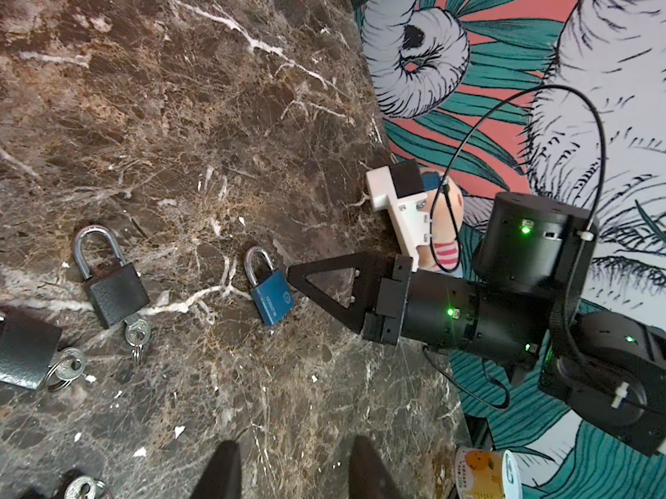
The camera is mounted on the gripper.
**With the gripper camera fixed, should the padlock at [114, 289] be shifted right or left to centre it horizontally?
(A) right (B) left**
A

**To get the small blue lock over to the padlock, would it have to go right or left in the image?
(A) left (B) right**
A

